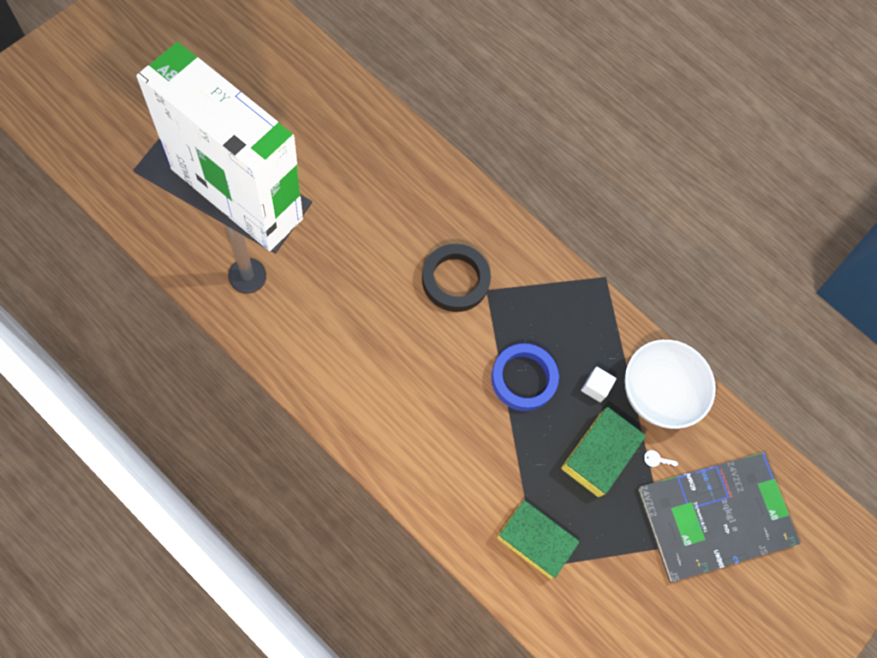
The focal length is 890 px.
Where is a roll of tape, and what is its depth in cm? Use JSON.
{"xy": [540, 360], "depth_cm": 141.9}
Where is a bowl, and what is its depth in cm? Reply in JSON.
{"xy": [670, 384], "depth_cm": 144.0}
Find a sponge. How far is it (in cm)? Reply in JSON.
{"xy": [603, 452], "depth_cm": 135.4}
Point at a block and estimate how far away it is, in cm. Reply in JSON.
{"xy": [598, 384], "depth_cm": 139.4}
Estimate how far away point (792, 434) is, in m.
2.312
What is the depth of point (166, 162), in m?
1.153
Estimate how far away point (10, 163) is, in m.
2.355
